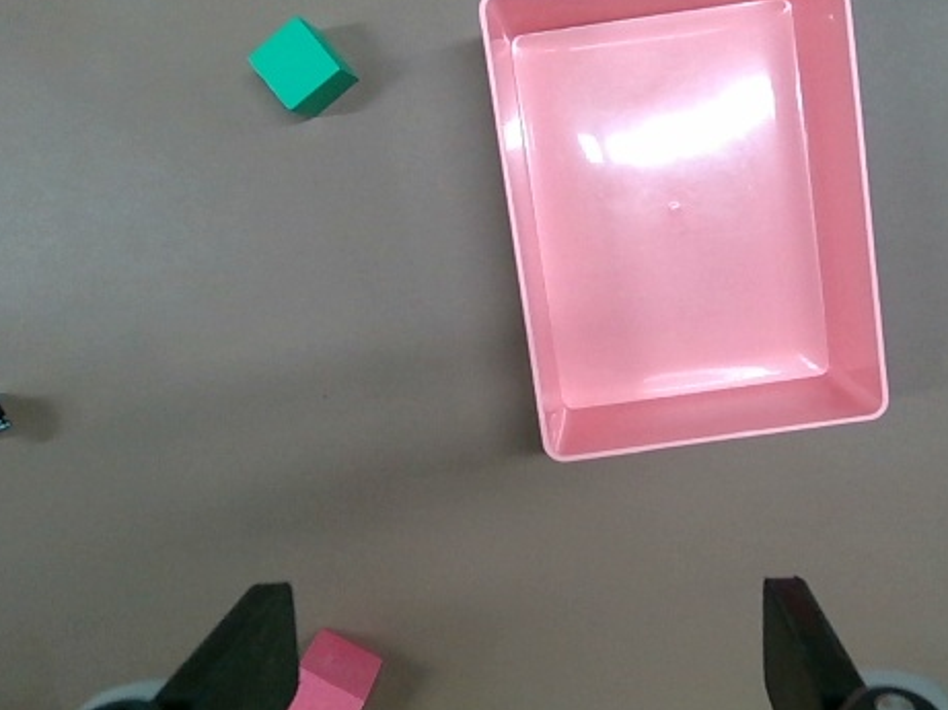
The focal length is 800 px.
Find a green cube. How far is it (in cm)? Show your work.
Position in the image: (297, 62)
Opposite edges: (274, 94), (328, 46)
Span in the image = √((328 - 274)² + (94 - 46)²) = 72 px
Real span ≈ 5.2 cm
Depth = focal length · real span / span in the image = 800 · 5.2 / 72 = 57.8 cm
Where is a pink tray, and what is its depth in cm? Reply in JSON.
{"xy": [681, 108], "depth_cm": 62.0}
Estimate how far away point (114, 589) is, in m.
0.677
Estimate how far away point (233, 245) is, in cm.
63.9
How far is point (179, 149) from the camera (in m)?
0.630
